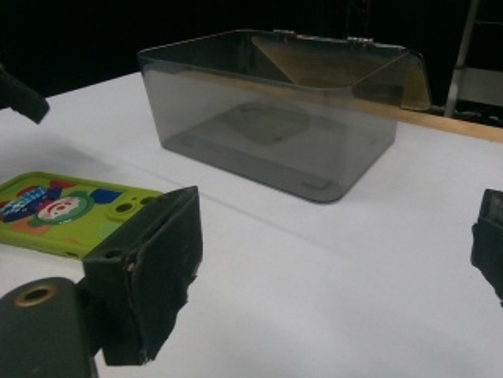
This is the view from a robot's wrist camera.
Query: To reach the box @ column 264, row 98, does the lime-green cartoon phone case @ column 49, row 213 need to go left or right, judging by the image?
Result: right
Query: The box @ column 264, row 98 is the goal: which vertical direction on screen gets the lime-green cartoon phone case @ column 49, row 213 there?
Result: up
Query: Does the box @ column 264, row 98 have a width larger than 10 cm?
Result: Yes.
